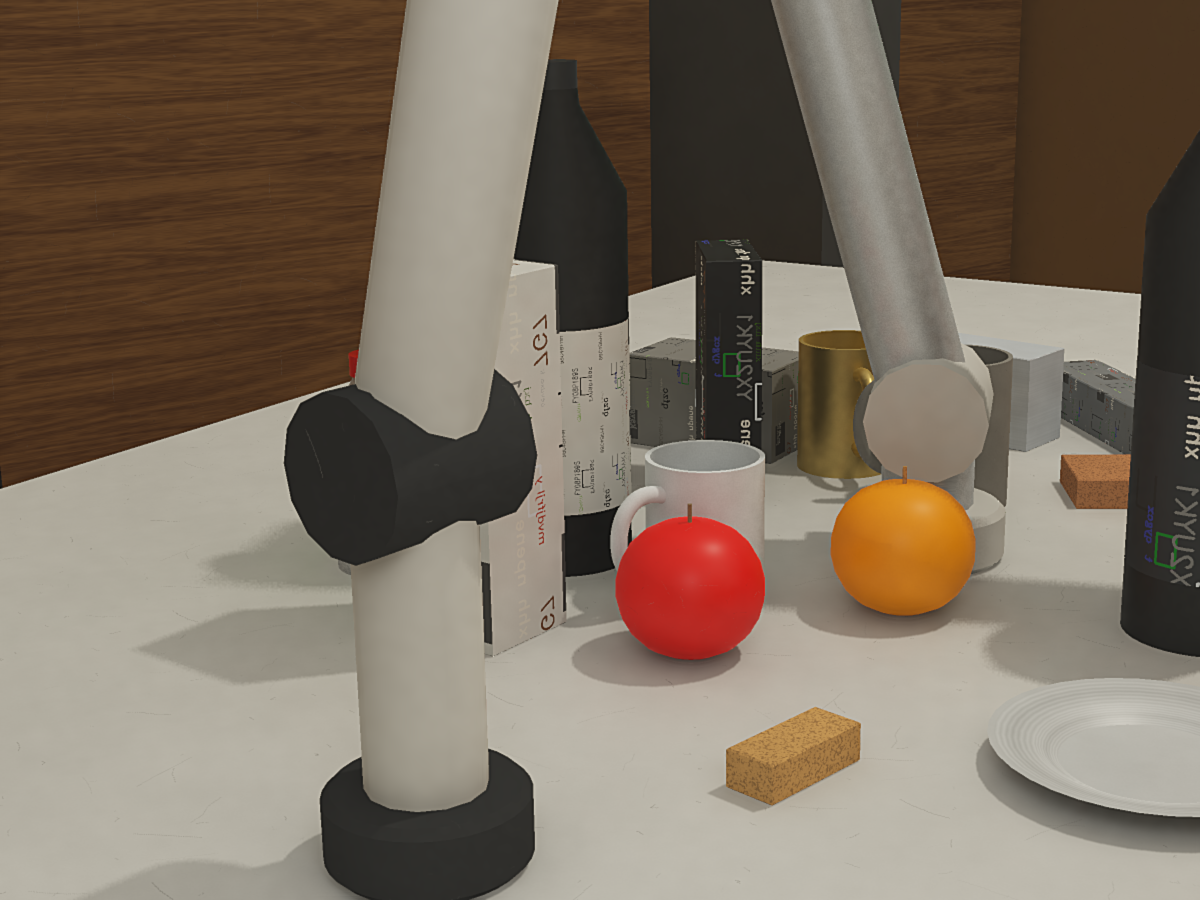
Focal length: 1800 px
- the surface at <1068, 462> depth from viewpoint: 1.3 m
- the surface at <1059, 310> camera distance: 1.9 m
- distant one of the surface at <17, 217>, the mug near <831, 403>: the surface at <17, 217>
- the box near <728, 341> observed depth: 1.2 m
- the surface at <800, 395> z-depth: 1.3 m
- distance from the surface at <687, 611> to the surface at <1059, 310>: 1.1 m
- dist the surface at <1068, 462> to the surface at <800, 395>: 0.2 m
